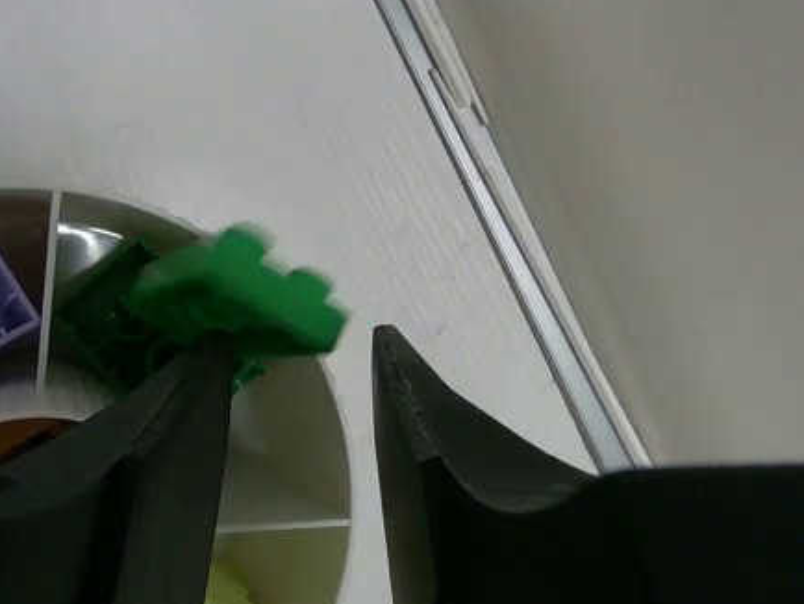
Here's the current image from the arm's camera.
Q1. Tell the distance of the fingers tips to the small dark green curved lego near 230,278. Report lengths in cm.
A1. about 3 cm

